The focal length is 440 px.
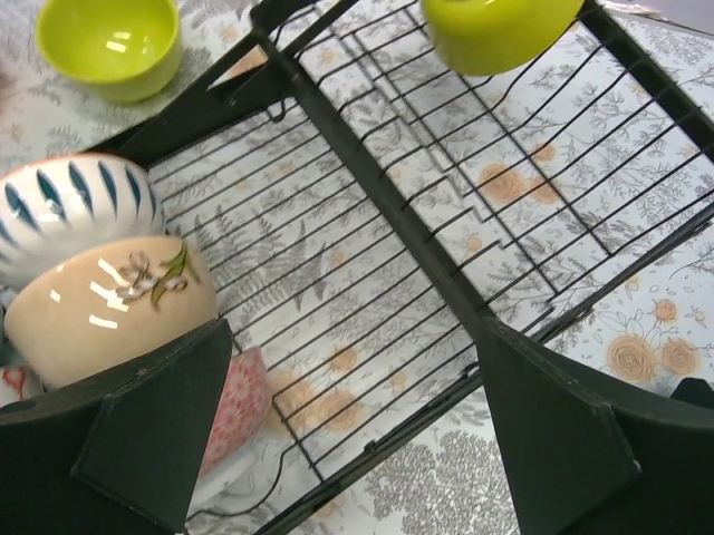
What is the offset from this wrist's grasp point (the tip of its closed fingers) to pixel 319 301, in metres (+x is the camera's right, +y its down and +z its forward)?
(-0.029, 0.004, 0.201)

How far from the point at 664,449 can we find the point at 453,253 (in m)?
0.315

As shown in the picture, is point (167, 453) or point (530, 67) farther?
point (530, 67)

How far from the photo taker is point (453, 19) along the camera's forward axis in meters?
0.276

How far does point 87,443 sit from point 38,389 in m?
0.253

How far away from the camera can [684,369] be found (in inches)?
13.82

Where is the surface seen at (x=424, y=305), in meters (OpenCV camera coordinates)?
(0.054, 0.027, 0.353)

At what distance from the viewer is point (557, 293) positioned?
1.184 feet

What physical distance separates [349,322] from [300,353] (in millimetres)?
45

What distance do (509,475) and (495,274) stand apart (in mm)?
263

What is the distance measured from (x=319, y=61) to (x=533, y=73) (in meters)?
0.211

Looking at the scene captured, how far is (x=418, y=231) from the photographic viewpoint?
25.1 cm

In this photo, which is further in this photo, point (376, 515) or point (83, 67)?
point (83, 67)

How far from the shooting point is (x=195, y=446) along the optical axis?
0.381 ft

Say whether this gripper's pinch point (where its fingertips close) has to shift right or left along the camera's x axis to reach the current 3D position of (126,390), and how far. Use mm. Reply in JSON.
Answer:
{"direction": "left", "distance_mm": 43}

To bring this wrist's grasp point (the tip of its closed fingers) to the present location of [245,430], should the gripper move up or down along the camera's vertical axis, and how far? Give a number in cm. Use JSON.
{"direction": "down", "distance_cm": 6.6}

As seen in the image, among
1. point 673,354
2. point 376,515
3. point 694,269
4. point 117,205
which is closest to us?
point 117,205

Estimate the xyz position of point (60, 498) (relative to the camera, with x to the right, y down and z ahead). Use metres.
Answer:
(-0.044, 0.034, 0.065)

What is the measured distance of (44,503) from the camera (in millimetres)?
63

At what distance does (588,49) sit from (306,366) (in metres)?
0.419

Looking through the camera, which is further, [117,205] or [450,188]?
[450,188]

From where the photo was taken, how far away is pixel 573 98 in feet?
1.387

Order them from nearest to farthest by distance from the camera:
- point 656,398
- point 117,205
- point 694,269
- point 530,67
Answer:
1. point 656,398
2. point 117,205
3. point 694,269
4. point 530,67

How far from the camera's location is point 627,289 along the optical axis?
369 mm

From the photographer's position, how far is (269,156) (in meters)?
0.386

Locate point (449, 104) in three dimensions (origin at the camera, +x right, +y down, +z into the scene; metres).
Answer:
(0.086, -0.159, 0.412)

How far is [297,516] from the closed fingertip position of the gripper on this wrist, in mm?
163
